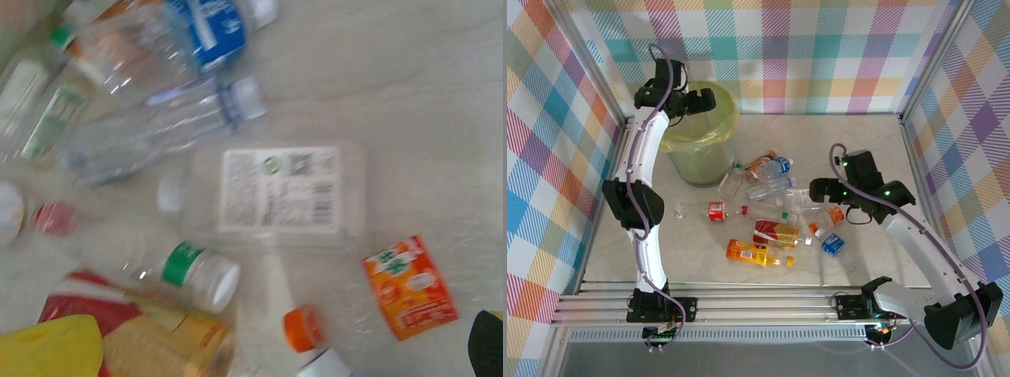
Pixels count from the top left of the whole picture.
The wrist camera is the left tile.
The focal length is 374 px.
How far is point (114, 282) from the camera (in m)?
0.286
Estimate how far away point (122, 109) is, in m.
0.307
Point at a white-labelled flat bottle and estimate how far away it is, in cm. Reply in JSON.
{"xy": [284, 191], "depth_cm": 26.0}
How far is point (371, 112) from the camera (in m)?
0.307
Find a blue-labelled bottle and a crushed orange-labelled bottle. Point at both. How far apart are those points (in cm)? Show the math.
Blue-labelled bottle: pixel (203, 25), depth: about 28.4 cm
Crushed orange-labelled bottle: pixel (408, 286), depth: about 22.4 cm
Difference across the image: about 22.9 cm
Depth difference = 28.4 - 22.4 = 6.0 cm
Total distance = sqrt(difference across the image^2 + depth difference^2) = sqrt(22.9^2 + 6.0^2) = 23.7 cm
